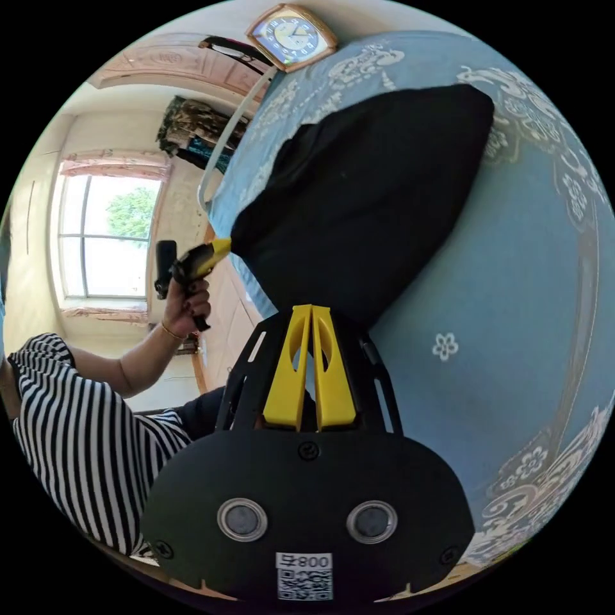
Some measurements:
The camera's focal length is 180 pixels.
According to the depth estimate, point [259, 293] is 0.33 m from the camera.
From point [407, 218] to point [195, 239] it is 3.39 m.
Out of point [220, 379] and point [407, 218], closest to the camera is point [407, 218].
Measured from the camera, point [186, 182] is 1.86 m away.
